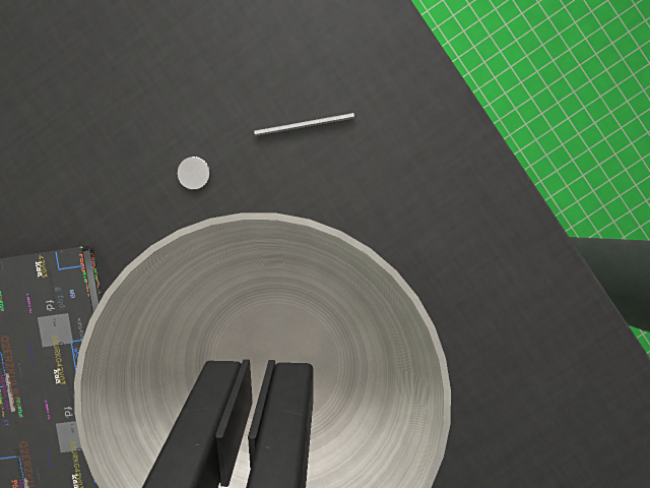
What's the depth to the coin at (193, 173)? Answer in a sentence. The range from the camera to the coin at (193, 173) is 23.1 cm.
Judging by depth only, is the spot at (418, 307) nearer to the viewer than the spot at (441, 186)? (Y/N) Y
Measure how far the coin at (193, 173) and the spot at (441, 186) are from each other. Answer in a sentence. Going straight from the coin at (193, 173) to the spot at (441, 186) covers 14.0 cm.
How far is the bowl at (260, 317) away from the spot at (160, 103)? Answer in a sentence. The spot at (160, 103) lies at a distance from the bowl at (260, 317) of about 13.5 cm.
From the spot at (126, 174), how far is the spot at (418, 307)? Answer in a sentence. Going straight from the spot at (126, 174) to the spot at (418, 307) covers 17.9 cm.
